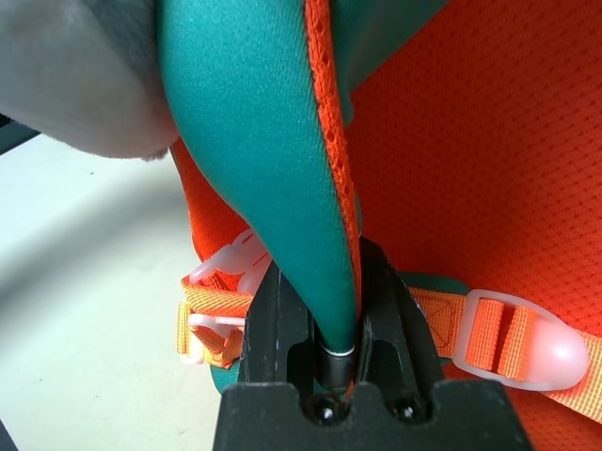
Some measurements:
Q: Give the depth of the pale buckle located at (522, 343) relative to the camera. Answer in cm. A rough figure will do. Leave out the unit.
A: 12
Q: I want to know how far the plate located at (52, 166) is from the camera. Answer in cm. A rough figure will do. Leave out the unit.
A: Not found
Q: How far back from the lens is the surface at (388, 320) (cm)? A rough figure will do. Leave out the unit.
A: 8
